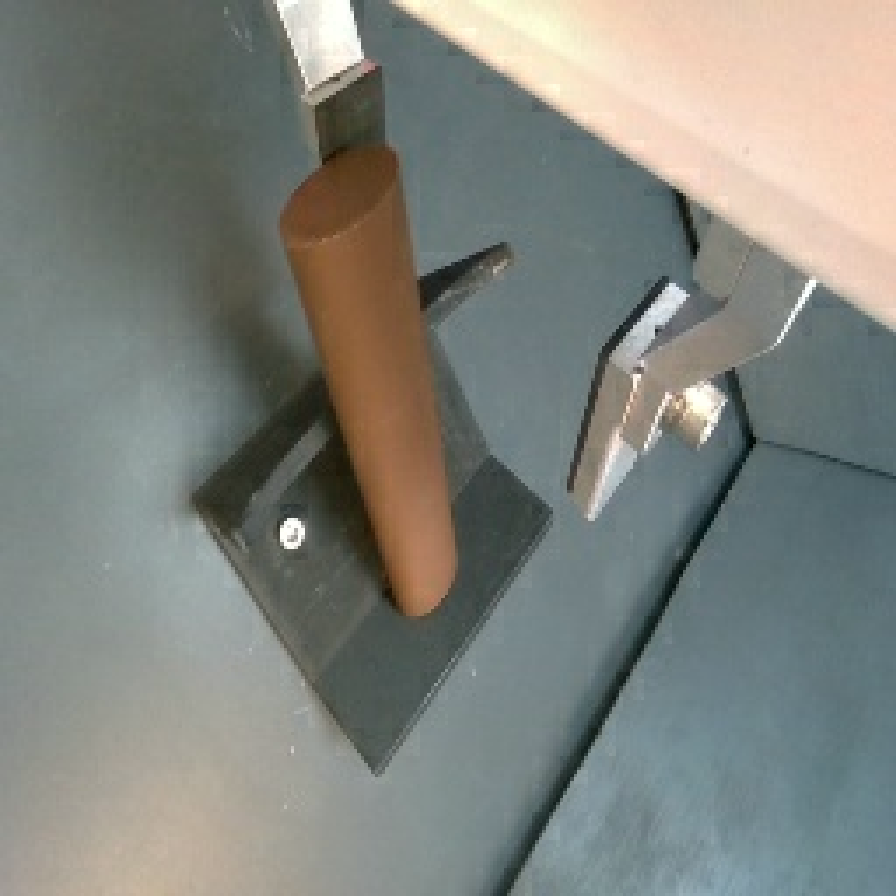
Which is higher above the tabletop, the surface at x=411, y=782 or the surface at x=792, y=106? surface at x=792, y=106
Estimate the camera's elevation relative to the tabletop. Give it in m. 0.228
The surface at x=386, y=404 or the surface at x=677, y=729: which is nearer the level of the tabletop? surface at x=677, y=729
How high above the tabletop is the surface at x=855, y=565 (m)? 0.070
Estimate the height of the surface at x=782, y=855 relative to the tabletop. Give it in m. 0.082
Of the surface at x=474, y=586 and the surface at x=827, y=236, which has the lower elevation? surface at x=474, y=586
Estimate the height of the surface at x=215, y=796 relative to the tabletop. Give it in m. 0.000
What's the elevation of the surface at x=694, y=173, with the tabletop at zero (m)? 0.185
